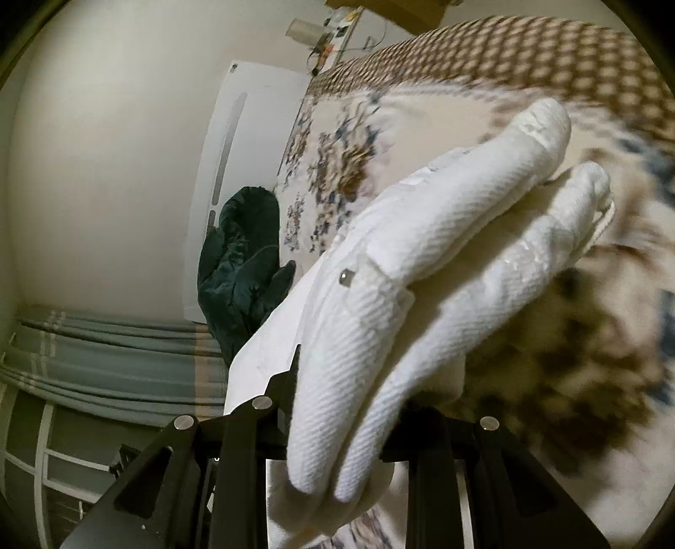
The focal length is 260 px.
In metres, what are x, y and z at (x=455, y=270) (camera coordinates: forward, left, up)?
(0.065, -0.032, 0.004)

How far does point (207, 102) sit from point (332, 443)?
1540 mm

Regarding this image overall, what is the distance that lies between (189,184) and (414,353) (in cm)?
158.5

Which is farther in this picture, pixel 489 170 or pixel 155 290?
pixel 155 290

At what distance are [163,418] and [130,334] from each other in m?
0.784

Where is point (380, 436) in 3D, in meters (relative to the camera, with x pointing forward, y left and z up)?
(0.065, -0.013, -0.042)

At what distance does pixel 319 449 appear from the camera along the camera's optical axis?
0.063 meters

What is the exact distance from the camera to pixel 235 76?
3.136 feet

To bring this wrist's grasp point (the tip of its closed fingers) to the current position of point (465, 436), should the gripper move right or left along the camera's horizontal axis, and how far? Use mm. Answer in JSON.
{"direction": "right", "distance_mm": 39}

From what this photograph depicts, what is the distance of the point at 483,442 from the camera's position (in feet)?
0.183

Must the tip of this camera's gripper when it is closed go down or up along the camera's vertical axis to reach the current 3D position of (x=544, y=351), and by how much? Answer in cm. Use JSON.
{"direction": "down", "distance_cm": 3.8}

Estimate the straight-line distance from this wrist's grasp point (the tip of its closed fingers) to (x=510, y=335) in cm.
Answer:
24.9

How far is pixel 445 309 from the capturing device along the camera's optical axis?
6.5 cm

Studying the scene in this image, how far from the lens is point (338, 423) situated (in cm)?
6.3

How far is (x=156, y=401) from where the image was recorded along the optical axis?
1257 millimetres

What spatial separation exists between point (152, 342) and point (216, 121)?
160.6 centimetres

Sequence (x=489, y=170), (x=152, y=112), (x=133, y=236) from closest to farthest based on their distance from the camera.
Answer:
(x=489, y=170), (x=152, y=112), (x=133, y=236)

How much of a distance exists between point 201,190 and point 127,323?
129.2 centimetres

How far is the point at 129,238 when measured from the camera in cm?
130.2

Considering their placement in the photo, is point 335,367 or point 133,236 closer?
point 335,367

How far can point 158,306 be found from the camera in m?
1.689

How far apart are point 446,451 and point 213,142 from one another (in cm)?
153.6

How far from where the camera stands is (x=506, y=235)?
0.061 meters

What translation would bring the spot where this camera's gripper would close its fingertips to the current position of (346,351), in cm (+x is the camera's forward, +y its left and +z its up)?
(-6.6, -0.2, 2.0)

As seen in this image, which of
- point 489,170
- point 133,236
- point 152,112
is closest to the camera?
point 489,170

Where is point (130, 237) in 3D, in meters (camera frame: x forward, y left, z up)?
(1.303, 1.326, 0.318)
